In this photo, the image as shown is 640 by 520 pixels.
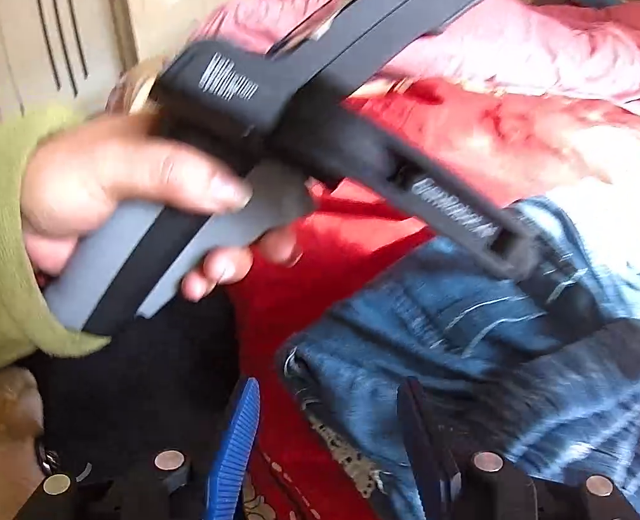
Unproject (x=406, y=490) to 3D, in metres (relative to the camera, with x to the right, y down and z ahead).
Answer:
(0.032, 0.085, 0.124)

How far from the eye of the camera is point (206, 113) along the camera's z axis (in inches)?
3.93

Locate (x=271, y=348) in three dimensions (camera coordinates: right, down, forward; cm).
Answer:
(-2.8, 5.0, 21.6)

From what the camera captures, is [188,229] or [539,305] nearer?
[188,229]

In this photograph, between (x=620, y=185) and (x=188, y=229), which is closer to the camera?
(x=188, y=229)

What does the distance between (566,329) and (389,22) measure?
0.141m

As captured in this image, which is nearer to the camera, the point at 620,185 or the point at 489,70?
the point at 620,185

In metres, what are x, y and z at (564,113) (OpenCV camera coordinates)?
(0.352, -0.220, 0.458)

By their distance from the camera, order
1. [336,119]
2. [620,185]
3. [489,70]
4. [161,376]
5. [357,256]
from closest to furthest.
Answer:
[336,119] → [161,376] → [357,256] → [620,185] → [489,70]

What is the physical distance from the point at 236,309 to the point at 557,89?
65.7cm

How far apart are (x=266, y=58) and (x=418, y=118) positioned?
12.06 inches

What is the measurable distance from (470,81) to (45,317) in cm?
61.0

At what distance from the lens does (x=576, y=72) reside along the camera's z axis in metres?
0.536

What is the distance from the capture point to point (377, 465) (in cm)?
12.9

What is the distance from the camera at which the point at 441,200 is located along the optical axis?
11.2cm

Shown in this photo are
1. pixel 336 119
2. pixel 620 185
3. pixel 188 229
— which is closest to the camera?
pixel 336 119

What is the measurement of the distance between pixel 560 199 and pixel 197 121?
0.701ft

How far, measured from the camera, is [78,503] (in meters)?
0.058

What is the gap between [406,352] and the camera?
147 millimetres

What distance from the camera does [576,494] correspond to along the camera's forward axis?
5.9 cm

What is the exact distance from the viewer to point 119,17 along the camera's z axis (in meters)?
1.855

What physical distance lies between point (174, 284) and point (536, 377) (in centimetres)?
14.0

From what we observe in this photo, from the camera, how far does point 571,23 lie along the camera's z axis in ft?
3.145
